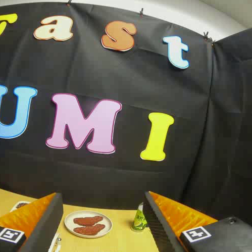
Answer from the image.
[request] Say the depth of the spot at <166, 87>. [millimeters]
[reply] 869 mm from the camera.
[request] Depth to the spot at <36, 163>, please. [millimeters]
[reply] 721 mm from the camera.
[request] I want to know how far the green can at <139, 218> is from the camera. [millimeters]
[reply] 552 mm, roughly.
